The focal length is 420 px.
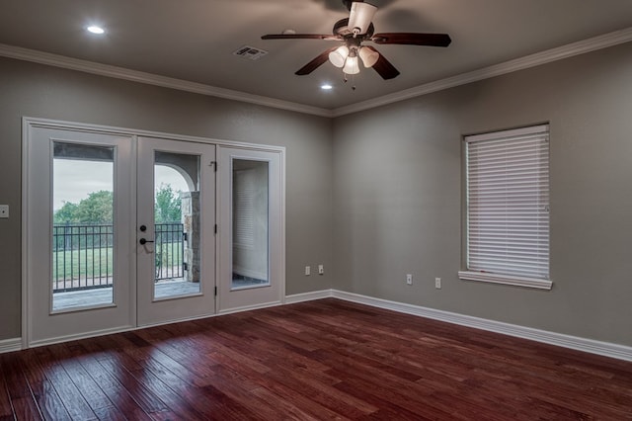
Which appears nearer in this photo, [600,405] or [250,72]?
[600,405]

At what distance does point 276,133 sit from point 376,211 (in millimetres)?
1737

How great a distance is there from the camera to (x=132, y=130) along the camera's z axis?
4508mm

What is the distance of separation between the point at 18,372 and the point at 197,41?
10.2 ft

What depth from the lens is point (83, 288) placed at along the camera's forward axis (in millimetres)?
4246

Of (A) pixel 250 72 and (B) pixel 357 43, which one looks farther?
(A) pixel 250 72

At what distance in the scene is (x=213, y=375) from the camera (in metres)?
3.27

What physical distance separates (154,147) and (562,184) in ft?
13.8

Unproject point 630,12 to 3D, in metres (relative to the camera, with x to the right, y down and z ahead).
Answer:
(2.41, -1.52, 3.20)

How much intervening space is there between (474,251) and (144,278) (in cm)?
367

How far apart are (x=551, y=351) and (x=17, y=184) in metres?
5.15

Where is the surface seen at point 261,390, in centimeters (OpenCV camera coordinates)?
(-39, 129, 298)

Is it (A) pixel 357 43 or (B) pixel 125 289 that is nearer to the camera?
(A) pixel 357 43

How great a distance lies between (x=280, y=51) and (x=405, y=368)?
119 inches

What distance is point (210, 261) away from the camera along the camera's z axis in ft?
16.7

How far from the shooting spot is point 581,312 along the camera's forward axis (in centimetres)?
382

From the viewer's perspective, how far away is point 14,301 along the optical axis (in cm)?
385

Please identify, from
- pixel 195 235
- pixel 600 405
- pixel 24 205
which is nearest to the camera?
pixel 600 405

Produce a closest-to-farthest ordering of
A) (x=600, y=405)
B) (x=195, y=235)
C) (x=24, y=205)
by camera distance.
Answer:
1. (x=600, y=405)
2. (x=24, y=205)
3. (x=195, y=235)

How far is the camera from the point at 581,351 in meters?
3.78

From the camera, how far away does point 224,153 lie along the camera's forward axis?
5.20m

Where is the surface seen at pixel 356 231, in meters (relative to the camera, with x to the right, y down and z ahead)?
(0.58, 0.30, 5.91)

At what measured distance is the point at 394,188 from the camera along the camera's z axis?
17.8 ft
